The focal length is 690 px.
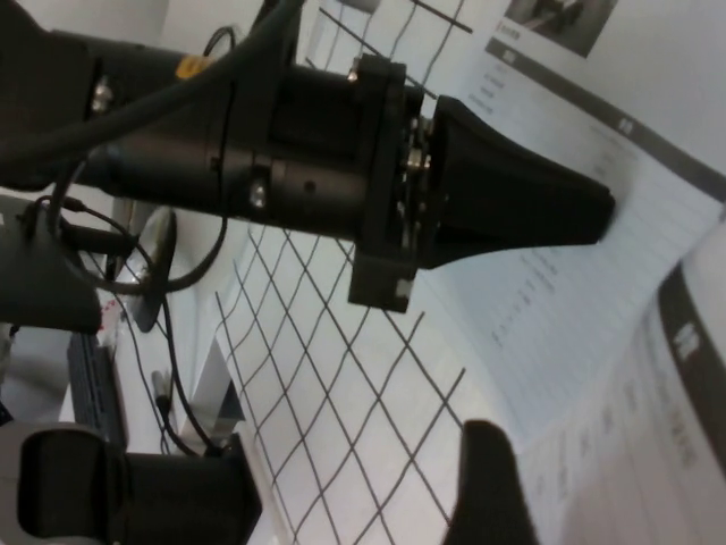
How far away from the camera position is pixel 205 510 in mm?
485

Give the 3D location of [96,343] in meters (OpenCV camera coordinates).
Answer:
(-0.380, 0.081, 0.995)

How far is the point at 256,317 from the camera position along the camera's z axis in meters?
0.56

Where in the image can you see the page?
[681, 454]

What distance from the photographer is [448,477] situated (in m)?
0.33

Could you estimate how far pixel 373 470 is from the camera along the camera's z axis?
0.39 metres

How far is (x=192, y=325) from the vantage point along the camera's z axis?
693mm

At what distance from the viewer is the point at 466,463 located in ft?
0.33

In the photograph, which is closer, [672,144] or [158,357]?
[672,144]

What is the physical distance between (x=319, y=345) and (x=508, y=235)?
0.22 metres

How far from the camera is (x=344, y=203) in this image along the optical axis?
24.2 cm

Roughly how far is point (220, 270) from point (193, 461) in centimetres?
19.9

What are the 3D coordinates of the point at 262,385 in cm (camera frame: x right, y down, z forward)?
(-7.5, 7.5, 52.3)

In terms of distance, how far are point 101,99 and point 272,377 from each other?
31.1cm

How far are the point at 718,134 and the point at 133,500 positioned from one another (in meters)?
0.41

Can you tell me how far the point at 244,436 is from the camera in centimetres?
52.4

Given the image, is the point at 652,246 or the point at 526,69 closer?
the point at 652,246

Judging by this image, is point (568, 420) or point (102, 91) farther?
point (568, 420)
